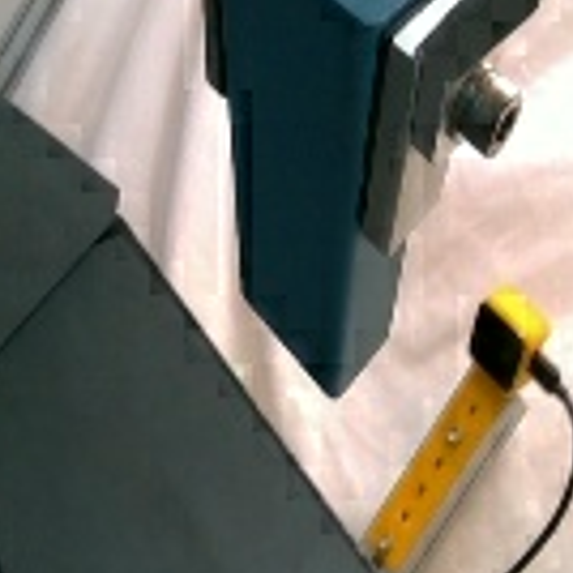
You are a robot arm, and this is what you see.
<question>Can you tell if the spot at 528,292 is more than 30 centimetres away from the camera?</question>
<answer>yep</answer>
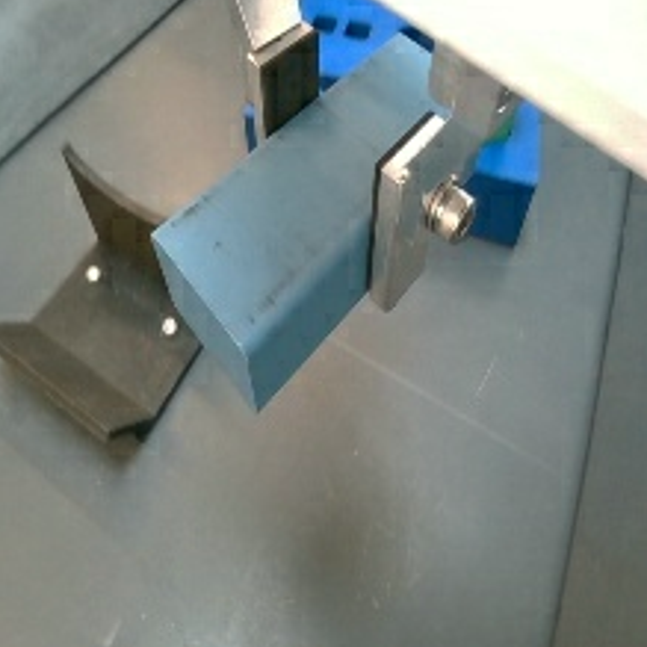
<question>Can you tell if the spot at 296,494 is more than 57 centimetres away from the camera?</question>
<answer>nope</answer>
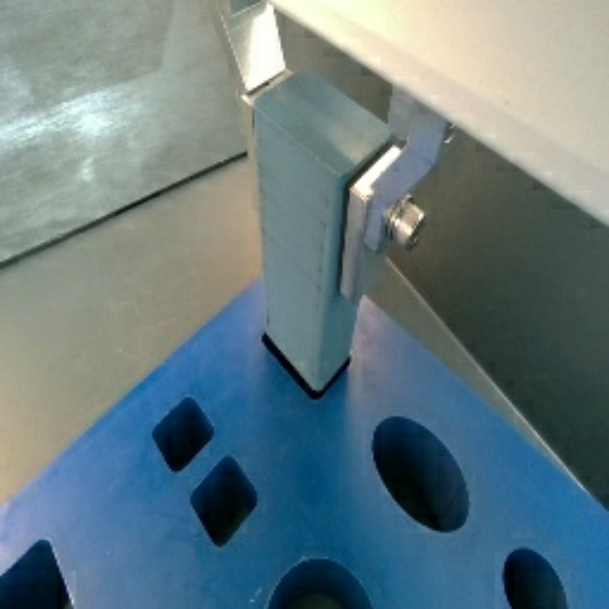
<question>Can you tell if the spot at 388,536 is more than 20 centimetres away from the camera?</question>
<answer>nope</answer>
